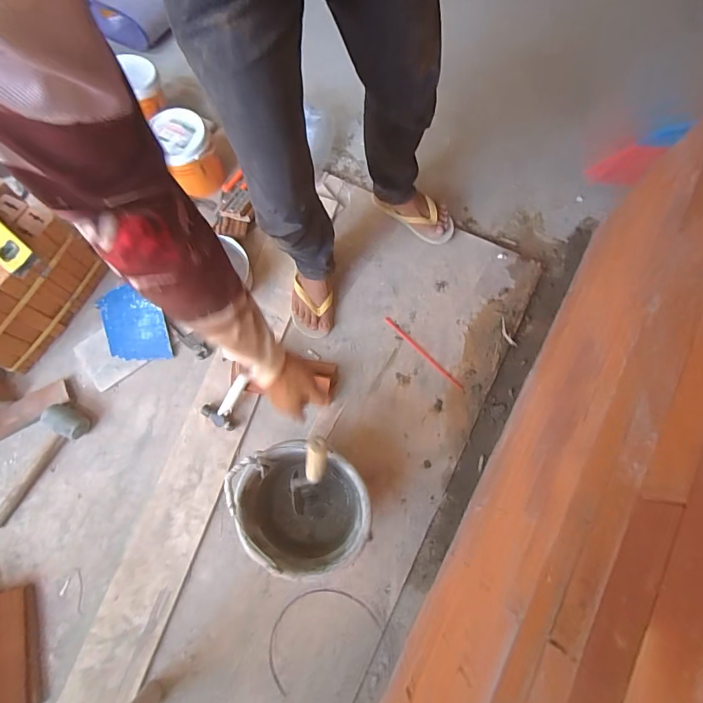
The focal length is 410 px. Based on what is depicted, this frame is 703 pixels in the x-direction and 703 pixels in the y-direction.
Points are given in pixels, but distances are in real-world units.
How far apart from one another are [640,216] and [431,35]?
0.580 metres

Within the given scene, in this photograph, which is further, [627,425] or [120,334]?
[120,334]

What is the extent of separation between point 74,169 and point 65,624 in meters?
0.998

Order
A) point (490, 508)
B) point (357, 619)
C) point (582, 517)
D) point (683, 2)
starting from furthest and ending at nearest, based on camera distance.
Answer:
point (683, 2) → point (357, 619) → point (490, 508) → point (582, 517)

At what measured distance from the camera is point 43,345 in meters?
1.016

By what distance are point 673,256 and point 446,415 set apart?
0.544m

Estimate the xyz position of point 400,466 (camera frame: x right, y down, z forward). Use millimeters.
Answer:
(114, 266, 942)

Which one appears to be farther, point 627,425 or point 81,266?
point 81,266

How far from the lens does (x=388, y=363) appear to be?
1.025 meters

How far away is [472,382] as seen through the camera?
1.004 metres

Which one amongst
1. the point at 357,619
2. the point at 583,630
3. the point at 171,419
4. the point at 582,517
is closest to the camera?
the point at 583,630

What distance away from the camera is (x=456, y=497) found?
929 mm

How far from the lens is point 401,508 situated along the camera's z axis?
914 millimetres

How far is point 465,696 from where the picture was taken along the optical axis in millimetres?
521

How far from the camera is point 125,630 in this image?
0.844 metres

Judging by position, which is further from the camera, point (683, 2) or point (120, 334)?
point (683, 2)

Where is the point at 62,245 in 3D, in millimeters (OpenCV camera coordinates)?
(-656, -240, 921)

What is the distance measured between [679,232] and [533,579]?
555 mm

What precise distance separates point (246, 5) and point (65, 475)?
1000 millimetres

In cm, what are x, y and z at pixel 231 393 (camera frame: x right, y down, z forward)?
(-27.9, 9.7, 94.8)

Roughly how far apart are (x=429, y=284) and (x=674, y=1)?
1.567 meters

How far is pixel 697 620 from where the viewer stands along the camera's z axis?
285 mm

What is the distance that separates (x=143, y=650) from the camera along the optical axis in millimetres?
837
